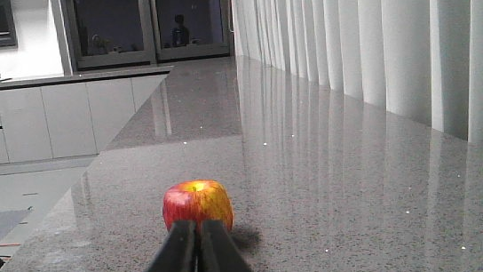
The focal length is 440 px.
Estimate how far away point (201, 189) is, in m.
0.444
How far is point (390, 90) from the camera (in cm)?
103.6
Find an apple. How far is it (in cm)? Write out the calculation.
Pixel: (193, 200)
Opposite edges: (163, 205), (231, 205)
Size in the image = 231 - 163 = 68 px
True size ≈ 6.9 cm
Depth = focal length × true size / size in the image = 440 × 6.9 / 68 = 44.6 cm
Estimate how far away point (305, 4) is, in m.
1.734
